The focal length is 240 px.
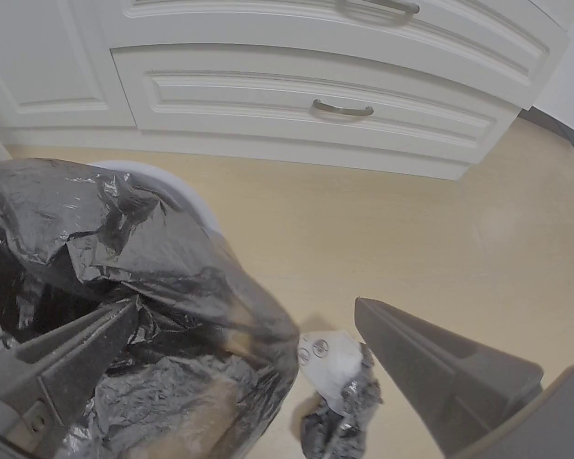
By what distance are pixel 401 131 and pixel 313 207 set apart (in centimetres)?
23.2

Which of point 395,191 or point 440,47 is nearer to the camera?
point 440,47

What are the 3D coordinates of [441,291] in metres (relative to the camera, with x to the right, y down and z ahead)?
(0.302, 0.127, 0.441)

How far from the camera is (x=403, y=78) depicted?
325 mm

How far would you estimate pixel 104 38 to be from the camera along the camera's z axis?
0.223 metres

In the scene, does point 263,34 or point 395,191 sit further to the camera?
point 395,191

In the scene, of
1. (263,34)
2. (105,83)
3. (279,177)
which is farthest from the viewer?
(279,177)

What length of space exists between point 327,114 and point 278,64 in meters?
0.131

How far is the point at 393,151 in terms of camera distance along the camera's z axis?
491 mm

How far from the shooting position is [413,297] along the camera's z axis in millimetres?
427

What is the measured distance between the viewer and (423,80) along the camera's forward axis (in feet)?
1.069

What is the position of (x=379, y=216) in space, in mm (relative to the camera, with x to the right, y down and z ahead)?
(194, -22, 499)

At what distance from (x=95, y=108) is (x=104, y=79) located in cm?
8.4

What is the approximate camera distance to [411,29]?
0.814 feet

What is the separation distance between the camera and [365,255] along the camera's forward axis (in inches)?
17.80

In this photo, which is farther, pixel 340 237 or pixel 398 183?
pixel 398 183

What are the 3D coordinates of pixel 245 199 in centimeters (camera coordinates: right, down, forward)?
(-8.0, -5.9, 46.6)

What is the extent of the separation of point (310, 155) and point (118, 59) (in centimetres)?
41.6

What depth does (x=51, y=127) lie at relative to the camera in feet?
1.206

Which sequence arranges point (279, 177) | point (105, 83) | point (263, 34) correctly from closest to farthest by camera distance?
point (263, 34) → point (105, 83) → point (279, 177)

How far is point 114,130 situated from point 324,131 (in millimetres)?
451

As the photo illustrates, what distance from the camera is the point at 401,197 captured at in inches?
21.00

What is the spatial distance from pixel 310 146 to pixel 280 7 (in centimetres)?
27.9
